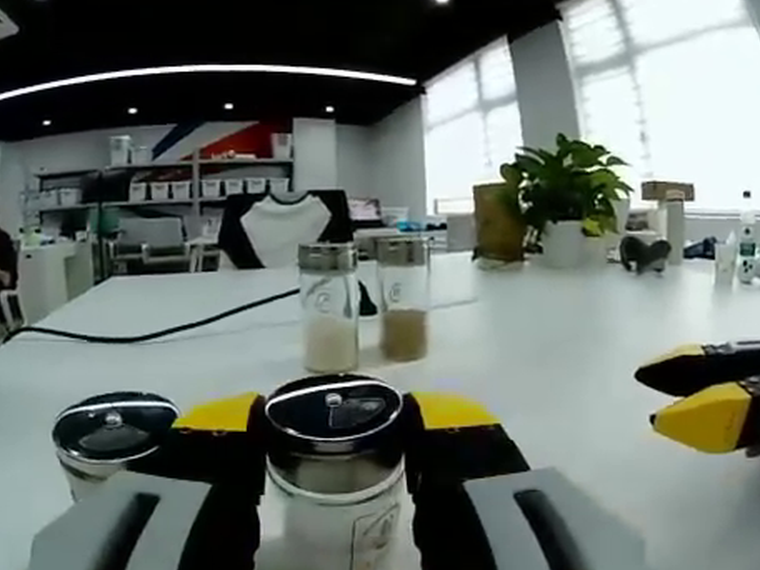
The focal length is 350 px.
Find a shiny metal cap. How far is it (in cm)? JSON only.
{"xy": [317, 257], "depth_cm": 30.4}
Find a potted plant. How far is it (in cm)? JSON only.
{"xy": [565, 190], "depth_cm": 77.3}
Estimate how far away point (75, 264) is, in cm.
292.9
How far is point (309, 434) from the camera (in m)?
0.08
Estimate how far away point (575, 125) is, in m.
2.14
